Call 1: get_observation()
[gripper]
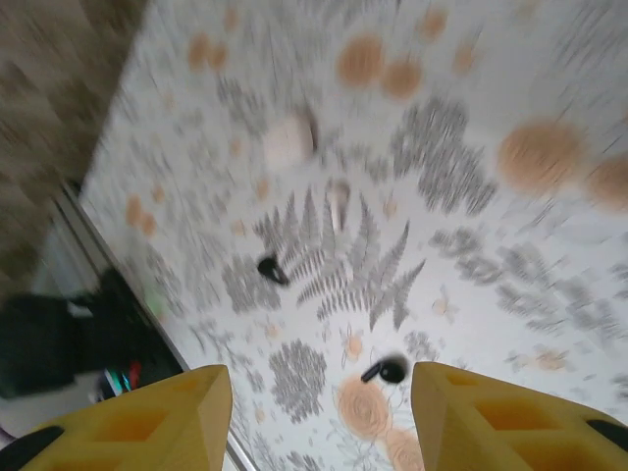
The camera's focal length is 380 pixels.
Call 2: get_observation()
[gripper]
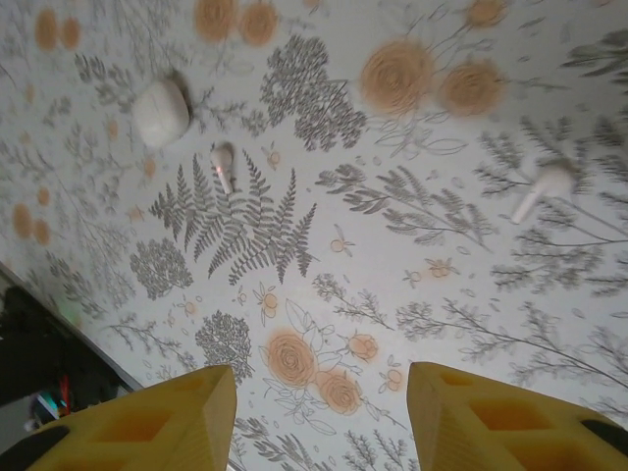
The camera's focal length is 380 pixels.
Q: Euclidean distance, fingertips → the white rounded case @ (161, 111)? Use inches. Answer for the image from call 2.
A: About 9.9 inches.
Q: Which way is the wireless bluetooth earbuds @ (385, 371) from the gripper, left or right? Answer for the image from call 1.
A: Right.
